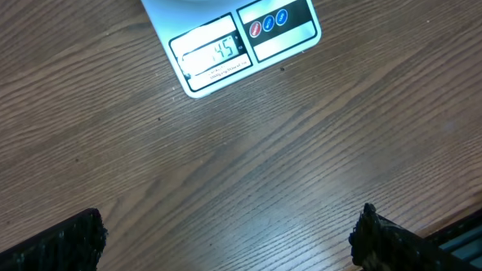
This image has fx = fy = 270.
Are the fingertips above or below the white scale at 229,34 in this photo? below
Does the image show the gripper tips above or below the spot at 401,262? above
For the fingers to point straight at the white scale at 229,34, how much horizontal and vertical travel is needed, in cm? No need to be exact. left: 1 / up: 4
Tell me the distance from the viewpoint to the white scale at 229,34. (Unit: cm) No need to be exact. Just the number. 26
